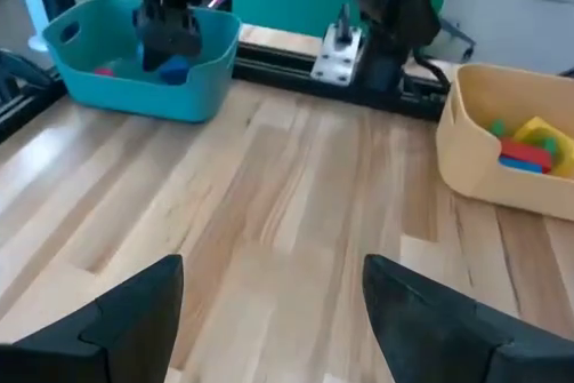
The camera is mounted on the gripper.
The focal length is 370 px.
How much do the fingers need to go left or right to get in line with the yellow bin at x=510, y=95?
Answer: It comes to 278 millimeters to the right.
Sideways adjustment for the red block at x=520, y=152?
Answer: Around 268 millimeters to the right.
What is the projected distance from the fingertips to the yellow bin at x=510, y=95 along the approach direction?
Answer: 318 millimeters.
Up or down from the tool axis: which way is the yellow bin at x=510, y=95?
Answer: Shift up.
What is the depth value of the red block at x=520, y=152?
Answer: It's 368 millimeters away.
